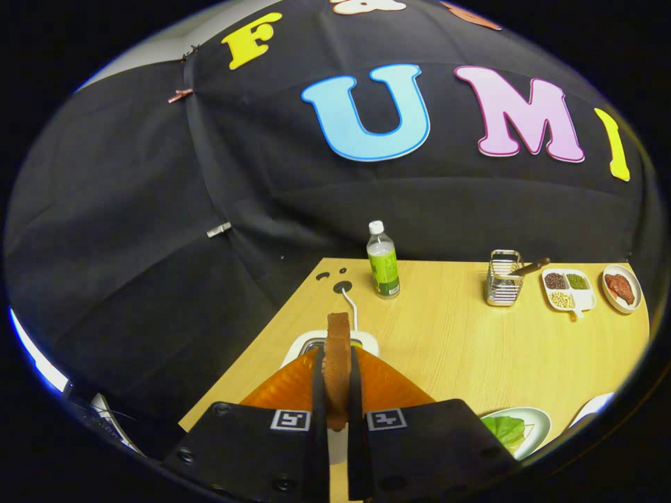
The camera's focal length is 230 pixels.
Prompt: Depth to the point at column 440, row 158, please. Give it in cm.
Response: The point at column 440, row 158 has a depth from the camera of 48.1 cm.

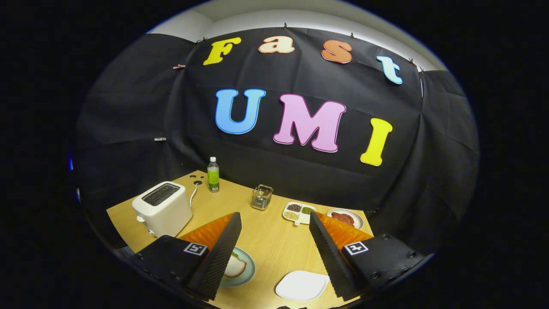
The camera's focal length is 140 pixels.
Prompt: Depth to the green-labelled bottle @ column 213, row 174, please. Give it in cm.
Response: The green-labelled bottle @ column 213, row 174 has a depth from the camera of 66.3 cm.

